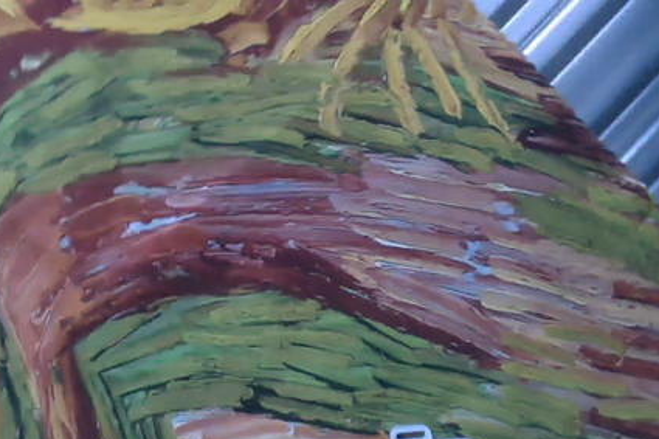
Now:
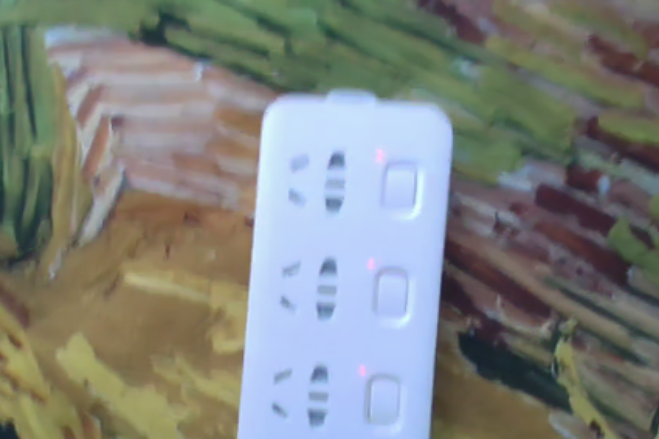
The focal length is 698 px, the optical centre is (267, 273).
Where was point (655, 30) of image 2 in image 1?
[627, 333]
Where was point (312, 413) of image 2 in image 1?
out of view
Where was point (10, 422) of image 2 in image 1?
out of view
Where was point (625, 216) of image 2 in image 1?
out of view
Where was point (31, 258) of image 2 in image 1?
out of view
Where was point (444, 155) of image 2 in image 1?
out of view
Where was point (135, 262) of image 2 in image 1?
out of view
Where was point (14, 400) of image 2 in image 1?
out of view
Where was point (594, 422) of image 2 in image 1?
out of view
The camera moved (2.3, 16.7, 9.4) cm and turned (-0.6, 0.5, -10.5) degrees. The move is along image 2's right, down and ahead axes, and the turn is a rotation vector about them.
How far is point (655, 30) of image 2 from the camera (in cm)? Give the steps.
Same point in image 1: (627, 333)
Lens distortion: small
Corrected for the turn = (627, 333) rotated by (0.6, -0.5, 10.5) degrees = (603, 389)
Disparity in y = 389 − 30 = 359 px
Pixels from centre = 389 − 273 = 116 px
Depth = (focal length × move down − pixels from centre × move ahead) ÷ disparity = (698 × 16.7 − 116 × 9.4) ÷ 359 = (11656.6 − 1090.4) ÷ 359 = 10566.2 ÷ 359 = 29.4 cm
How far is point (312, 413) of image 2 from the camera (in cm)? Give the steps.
Same point in image 1: out of view, so can't triangulate
Depth by eye ≈ 26.9 cm
